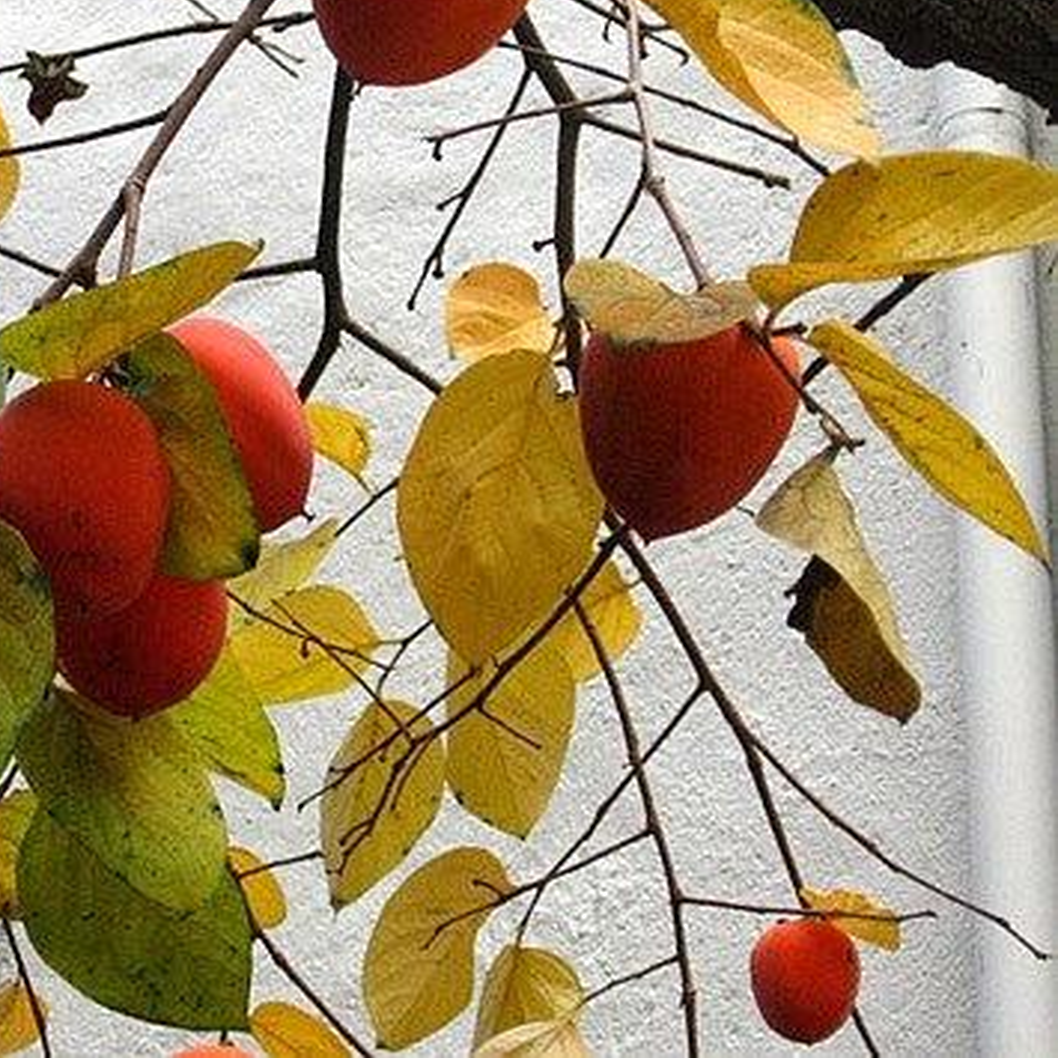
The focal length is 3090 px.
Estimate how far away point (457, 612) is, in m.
0.94
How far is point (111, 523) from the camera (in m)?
0.87
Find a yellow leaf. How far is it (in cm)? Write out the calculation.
Location: (496, 502)
Edges: (475, 663), (514, 353)
Span in pixels = sqrt((514 - 475)^2 + (663 - 353)^2) = 312 px
True span ≈ 9.5 cm
Depth = focal length * true span / span in pixels = 3090 * 9.5 / 312 = 94.1 cm
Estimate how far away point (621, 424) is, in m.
0.85
